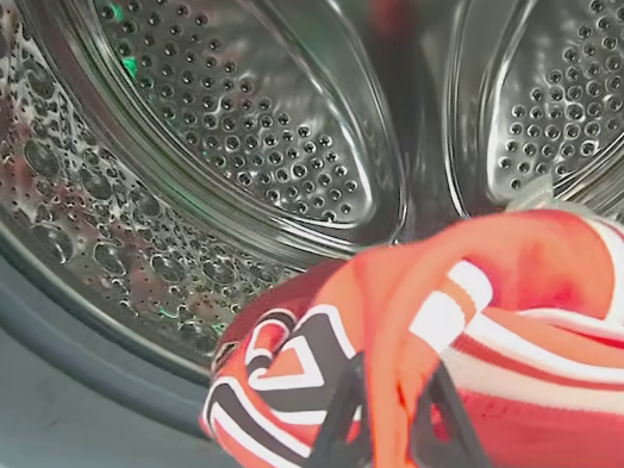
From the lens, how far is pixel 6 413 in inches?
6.87

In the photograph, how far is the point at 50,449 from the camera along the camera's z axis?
178 mm

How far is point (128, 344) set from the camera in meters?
0.228

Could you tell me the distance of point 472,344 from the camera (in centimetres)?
11.0

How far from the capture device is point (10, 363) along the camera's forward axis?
187 millimetres

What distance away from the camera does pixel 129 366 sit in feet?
0.717

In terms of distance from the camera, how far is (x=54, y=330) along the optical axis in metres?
0.208
